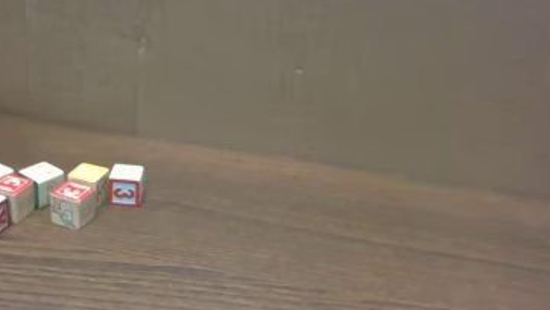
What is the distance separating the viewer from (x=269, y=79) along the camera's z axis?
59.6 centimetres

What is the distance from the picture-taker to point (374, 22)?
0.569 meters

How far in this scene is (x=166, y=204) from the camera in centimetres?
48.2

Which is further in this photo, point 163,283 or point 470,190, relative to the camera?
point 470,190

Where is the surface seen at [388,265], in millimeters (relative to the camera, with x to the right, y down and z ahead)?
(99, 98, 452)

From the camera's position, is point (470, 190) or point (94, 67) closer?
point (94, 67)

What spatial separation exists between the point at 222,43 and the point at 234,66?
0.100ft

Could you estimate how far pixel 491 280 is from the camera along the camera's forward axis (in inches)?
18.14

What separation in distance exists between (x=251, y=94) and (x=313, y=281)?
27.0cm

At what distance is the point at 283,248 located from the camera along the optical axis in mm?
447

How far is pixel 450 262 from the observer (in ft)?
1.560

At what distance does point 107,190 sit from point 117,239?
6.7 centimetres

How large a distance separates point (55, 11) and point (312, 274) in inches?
16.86

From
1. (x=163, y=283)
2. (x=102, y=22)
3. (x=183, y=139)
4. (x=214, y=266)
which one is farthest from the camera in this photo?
(x=183, y=139)

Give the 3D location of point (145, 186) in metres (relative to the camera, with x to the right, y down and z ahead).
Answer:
(-0.137, 0.033, 0.507)

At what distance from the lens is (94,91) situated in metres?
0.606

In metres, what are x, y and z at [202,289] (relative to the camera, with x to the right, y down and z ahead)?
(-0.056, 0.104, 0.377)

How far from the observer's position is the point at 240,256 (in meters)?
0.426

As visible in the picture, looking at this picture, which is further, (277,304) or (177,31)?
(177,31)

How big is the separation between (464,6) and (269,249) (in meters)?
0.343

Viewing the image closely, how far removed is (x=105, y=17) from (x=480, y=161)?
1.598ft

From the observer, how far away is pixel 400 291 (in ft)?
1.383

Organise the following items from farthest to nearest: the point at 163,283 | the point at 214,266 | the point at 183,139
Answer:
the point at 183,139
the point at 214,266
the point at 163,283
